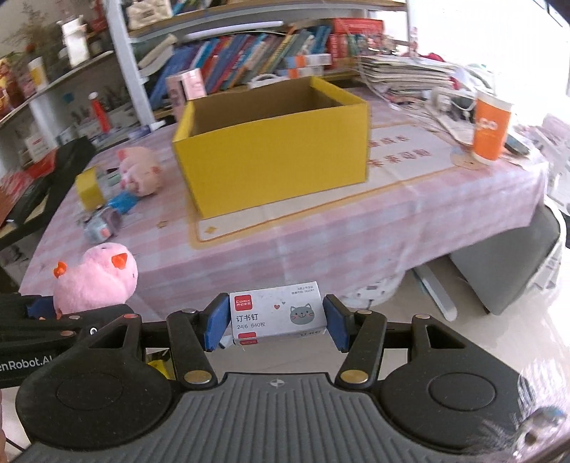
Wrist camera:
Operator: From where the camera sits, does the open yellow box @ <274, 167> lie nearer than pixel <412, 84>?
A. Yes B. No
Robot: A
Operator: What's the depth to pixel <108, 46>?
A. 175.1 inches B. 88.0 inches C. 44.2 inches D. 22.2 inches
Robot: D
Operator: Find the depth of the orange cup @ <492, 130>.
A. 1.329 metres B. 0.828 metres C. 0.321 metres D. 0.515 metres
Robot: C
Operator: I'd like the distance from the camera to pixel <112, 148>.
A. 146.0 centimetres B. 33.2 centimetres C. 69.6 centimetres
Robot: C
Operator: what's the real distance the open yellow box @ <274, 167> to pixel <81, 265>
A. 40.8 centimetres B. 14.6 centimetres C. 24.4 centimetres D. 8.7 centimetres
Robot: C
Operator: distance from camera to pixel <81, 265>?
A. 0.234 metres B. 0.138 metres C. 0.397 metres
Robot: B
